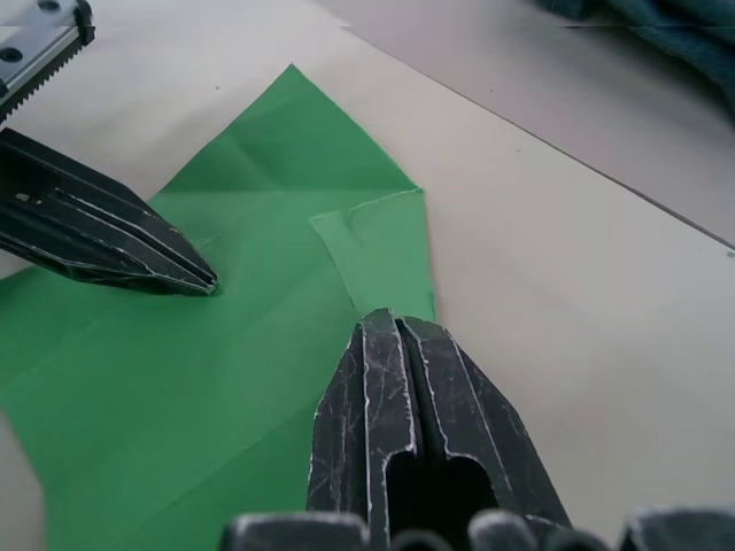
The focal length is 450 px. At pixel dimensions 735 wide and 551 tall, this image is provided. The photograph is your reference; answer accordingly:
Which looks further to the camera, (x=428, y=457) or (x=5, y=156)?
(x=5, y=156)

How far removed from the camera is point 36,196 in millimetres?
137

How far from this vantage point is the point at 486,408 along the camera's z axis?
0.210 feet

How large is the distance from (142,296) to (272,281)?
47 millimetres

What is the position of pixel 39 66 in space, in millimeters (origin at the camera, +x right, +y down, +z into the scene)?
(-103, -64, 139)

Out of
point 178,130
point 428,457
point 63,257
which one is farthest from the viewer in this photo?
point 178,130

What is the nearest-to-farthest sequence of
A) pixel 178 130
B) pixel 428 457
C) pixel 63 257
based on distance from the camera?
1. pixel 428 457
2. pixel 63 257
3. pixel 178 130

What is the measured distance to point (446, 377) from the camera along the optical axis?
6.7 cm

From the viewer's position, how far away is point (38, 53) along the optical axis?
0.454ft

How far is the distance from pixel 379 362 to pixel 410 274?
7.6 centimetres

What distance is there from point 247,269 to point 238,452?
6.1 cm

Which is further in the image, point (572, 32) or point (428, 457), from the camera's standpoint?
point (572, 32)

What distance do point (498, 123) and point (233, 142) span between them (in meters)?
0.115

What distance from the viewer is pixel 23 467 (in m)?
0.132

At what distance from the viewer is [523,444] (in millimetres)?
61

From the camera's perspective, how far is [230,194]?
17.6 cm

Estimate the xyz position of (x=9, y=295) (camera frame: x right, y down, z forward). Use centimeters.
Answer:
(-13.0, 0.9, 16.1)

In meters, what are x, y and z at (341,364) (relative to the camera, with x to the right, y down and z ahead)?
(-0.004, 0.016, 0.076)

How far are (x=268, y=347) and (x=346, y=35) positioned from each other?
18.4 cm

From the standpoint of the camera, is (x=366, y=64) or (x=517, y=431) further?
(x=366, y=64)

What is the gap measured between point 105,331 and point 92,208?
42mm

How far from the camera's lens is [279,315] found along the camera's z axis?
0.474 feet

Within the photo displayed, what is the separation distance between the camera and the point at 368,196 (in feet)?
0.543
